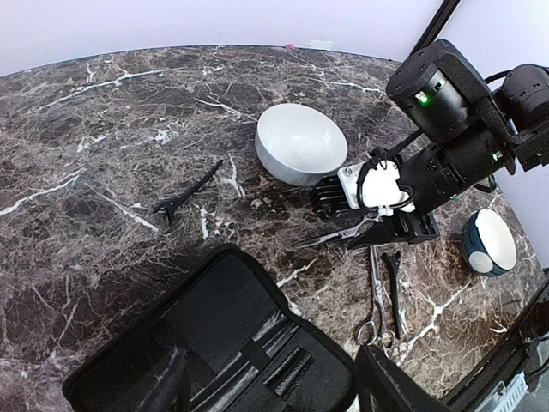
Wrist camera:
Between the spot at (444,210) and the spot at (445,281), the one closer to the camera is the spot at (445,281).
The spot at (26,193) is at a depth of 283 millimetres.
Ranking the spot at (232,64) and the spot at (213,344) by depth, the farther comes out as the spot at (232,64).
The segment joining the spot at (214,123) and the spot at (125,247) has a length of 220 millimetres.
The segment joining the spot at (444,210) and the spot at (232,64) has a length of 466 millimetres.
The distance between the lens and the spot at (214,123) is 414 millimetres.
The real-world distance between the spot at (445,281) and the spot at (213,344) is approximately 341 millimetres.
